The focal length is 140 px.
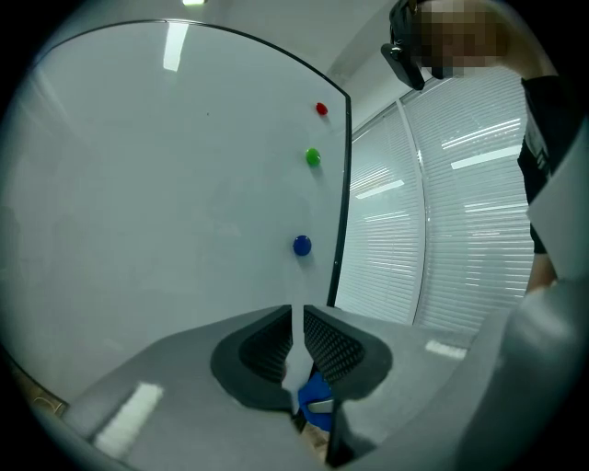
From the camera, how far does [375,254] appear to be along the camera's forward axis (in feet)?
2.423

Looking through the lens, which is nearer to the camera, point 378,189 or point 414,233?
point 414,233

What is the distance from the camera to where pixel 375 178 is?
80.5 cm

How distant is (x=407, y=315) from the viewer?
49.8 cm

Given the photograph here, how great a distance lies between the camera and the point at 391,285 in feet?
2.013

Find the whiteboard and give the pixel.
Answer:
[139,183]

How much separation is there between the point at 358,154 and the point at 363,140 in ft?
0.407

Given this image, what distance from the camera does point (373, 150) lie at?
2.709 ft

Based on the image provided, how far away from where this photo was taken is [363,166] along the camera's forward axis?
0.903 m

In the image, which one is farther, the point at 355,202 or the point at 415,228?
the point at 355,202

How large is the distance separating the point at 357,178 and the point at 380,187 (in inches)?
9.20

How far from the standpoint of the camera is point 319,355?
8.0 centimetres

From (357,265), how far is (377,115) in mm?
1109

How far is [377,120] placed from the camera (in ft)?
2.514

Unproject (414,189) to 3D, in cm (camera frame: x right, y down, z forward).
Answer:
(60.3, -22.6, 55.9)

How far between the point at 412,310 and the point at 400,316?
7.5cm

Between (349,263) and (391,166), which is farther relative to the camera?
(349,263)

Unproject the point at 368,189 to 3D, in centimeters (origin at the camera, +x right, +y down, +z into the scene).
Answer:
(49.1, -30.7, 84.8)
